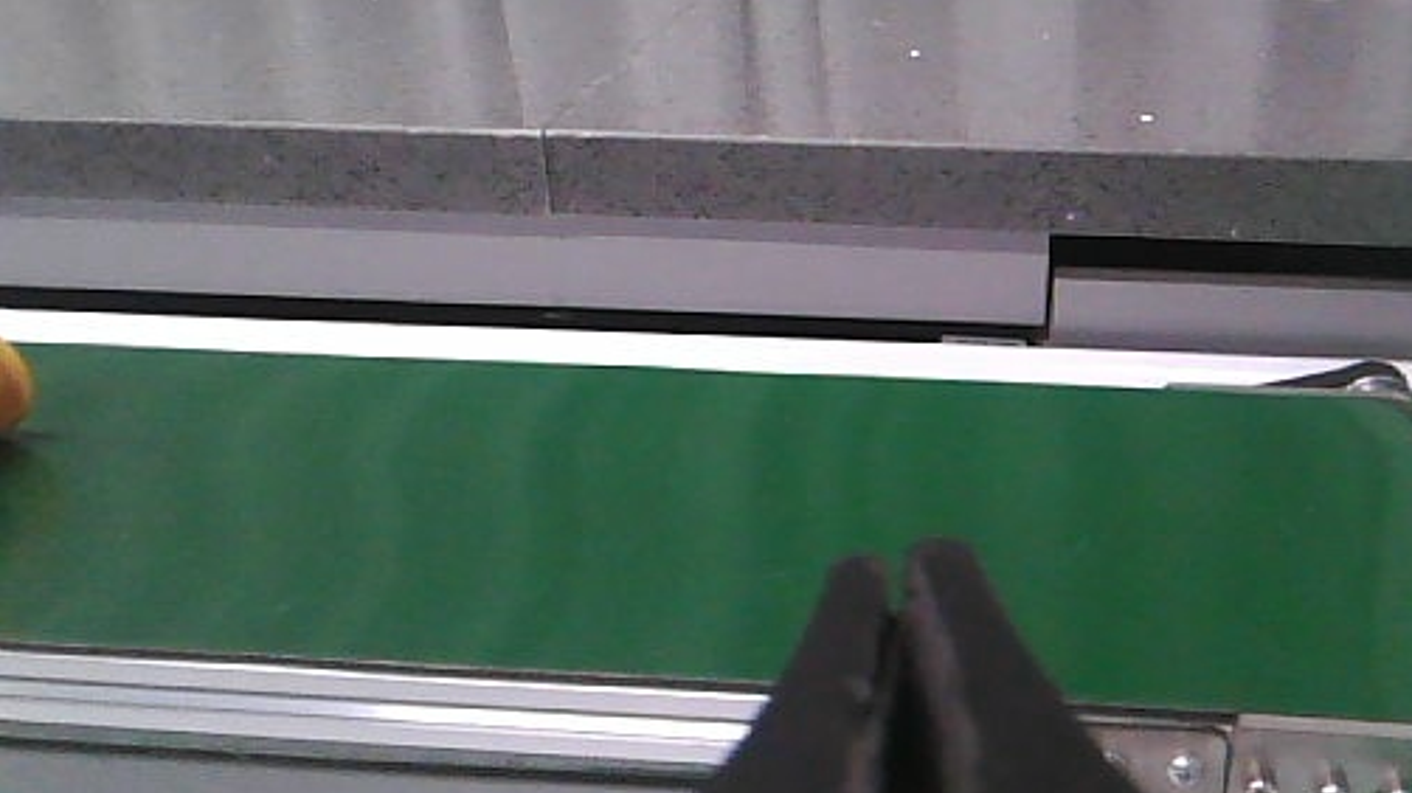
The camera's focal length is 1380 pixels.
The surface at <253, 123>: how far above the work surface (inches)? 0.6
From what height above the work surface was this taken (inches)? 8.2
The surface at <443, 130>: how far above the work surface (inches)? 0.6
